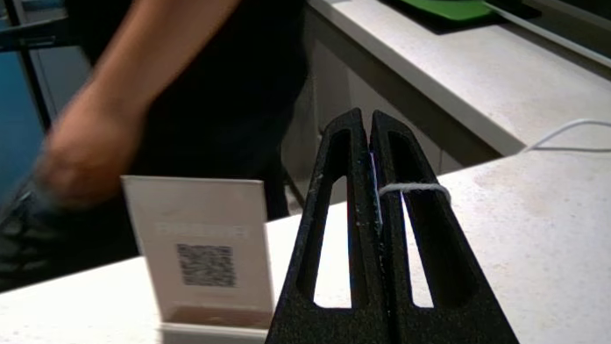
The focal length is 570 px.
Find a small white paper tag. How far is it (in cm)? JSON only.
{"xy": [198, 216], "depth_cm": 41.9}
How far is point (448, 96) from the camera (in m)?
0.87
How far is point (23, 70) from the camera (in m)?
1.57
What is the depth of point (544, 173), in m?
0.66
